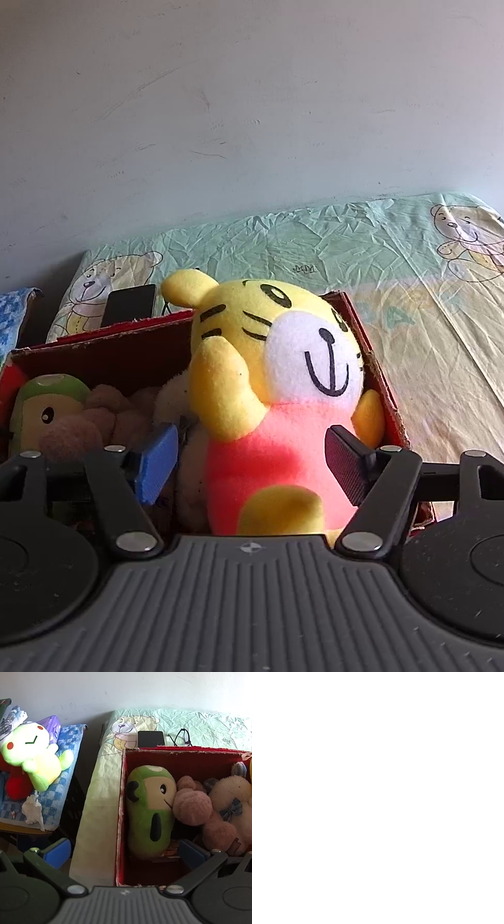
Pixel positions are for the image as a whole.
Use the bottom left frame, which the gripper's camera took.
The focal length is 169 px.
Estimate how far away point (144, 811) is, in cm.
19.8
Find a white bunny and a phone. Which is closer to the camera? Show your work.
White bunny: at (234, 796), depth ≈ 20.0 cm
Phone: at (151, 738), depth ≈ 43.5 cm
Compare the depths: 20.0 < 43.5
Answer: white bunny
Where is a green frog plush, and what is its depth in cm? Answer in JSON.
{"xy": [35, 757], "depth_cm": 34.3}
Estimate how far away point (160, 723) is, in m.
0.50
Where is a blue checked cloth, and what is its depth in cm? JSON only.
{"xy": [67, 775], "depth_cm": 42.2}
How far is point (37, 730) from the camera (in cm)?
34.3
